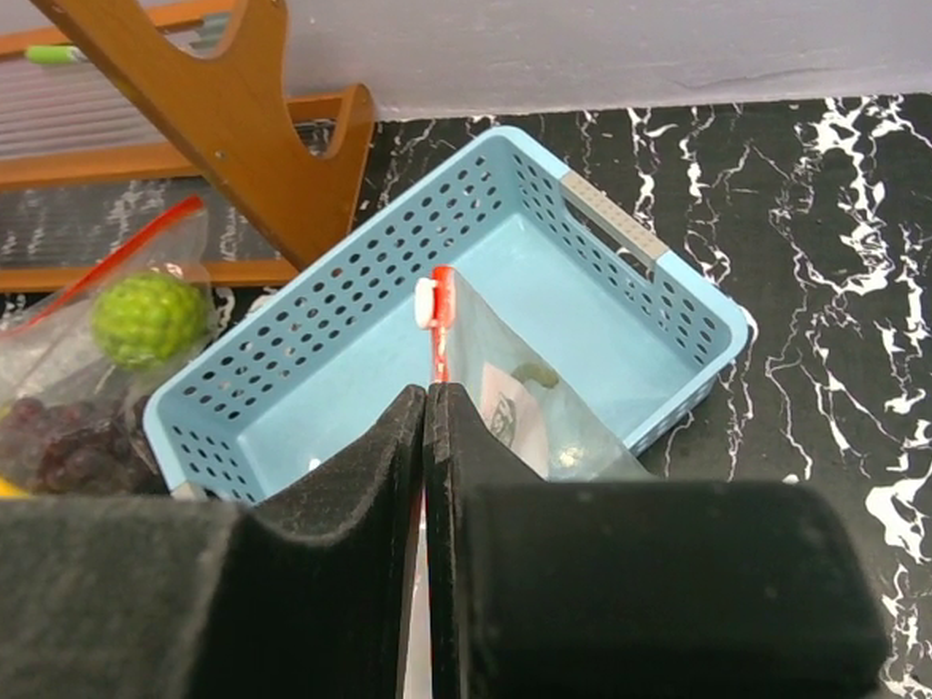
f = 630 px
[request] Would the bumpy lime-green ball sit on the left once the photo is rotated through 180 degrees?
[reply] no
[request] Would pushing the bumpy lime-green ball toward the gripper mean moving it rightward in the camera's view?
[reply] yes
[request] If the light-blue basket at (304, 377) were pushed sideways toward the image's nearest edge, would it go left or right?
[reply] left
